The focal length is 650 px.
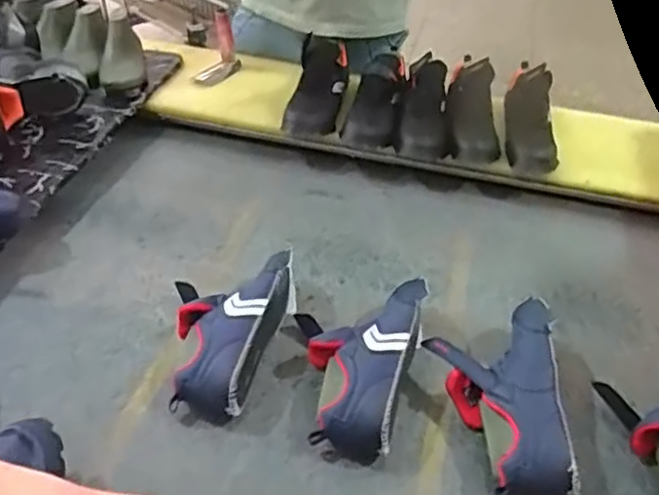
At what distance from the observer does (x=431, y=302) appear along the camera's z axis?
0.973 metres

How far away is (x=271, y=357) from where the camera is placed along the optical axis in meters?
0.852

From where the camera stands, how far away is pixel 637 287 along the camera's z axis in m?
1.008

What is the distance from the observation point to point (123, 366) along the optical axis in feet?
2.714

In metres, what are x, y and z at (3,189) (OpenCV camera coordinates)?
(-0.499, -0.089, 0.988)

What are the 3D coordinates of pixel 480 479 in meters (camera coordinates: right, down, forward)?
(0.170, 0.262, 0.729)

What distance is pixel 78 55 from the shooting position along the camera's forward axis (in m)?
1.282

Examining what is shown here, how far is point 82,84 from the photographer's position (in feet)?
3.732

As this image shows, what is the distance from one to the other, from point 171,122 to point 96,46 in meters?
0.235

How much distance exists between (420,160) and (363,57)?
0.951 feet

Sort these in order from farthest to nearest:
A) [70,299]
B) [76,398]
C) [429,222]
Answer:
[429,222] > [70,299] > [76,398]

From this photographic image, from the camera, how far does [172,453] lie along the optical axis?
73.5 centimetres

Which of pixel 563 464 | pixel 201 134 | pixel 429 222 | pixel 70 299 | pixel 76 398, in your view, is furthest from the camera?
pixel 201 134

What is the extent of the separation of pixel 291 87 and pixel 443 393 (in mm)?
690

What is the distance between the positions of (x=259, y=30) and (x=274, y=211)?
47.1 centimetres

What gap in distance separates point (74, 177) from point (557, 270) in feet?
2.675

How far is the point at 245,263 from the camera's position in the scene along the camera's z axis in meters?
0.991

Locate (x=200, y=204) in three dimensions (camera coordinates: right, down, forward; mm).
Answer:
(-217, -73, 1083)

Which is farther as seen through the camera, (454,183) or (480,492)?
(454,183)

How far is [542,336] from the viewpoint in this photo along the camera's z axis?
2.584 ft

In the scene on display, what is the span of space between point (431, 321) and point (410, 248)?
5.26 inches

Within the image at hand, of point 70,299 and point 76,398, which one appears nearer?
point 76,398

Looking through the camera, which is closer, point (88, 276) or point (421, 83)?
point (88, 276)
